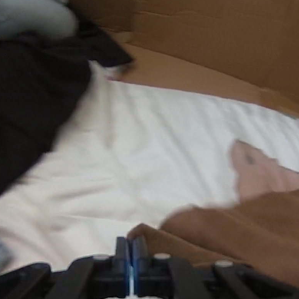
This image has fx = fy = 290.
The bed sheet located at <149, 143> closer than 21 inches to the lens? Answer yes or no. Yes.
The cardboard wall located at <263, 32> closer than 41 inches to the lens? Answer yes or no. Yes.
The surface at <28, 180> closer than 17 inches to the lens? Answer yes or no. Yes.
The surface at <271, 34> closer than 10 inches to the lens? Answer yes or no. No.
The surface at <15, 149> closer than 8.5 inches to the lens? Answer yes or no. No.
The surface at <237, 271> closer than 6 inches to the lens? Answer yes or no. Yes.
